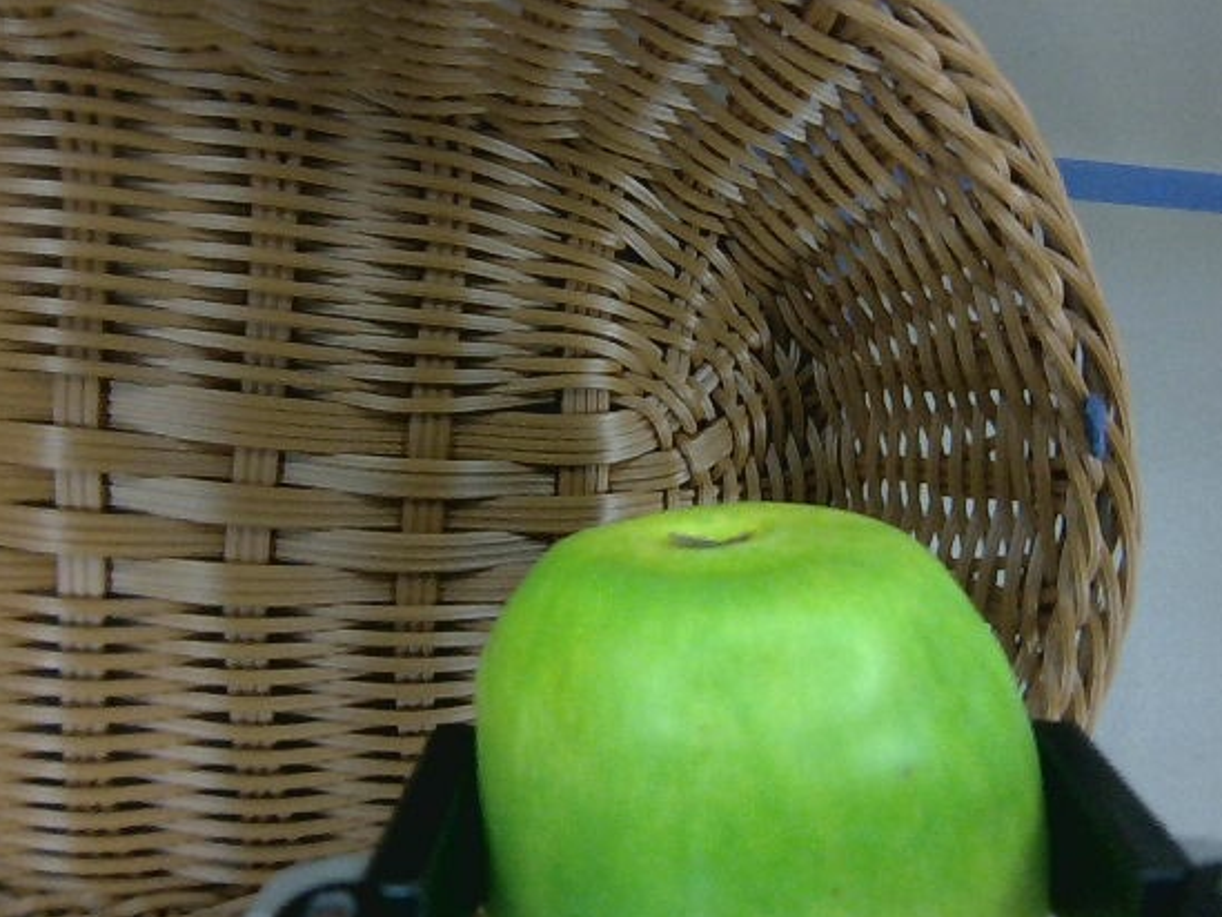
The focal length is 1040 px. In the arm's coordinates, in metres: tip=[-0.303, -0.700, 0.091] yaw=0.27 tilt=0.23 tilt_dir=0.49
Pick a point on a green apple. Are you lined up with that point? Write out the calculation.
Green apple: pixel (755, 726)
Where the gripper would land: (748, 762)
Offset right in the image: about -0.008 m
Offset up in the image: about 0.018 m
Image right, in the arm's axes = (cos(yaw), sin(yaw)) = (cos(0.27), sin(0.27)) = (0.964, 0.267)
Image up, in the arm's axes = (-sin(yaw), cos(yaw)) = (-0.267, 0.964)
Move = offset right * image right + offset up * image up = -0.008 * (0.964, 0.267) + 0.018 * (-0.267, 0.964) = (-0.013, 0.015) m
Goal = tip + move = (-0.303, -0.700) + (-0.013, 0.015) = (-0.316, -0.685) m
Length of the move = sqrt((-0.013)^2 + 0.015^2) = 0.01985 m
Lined up (within 0.02 m)? 0.01985 < 0.02, so yes
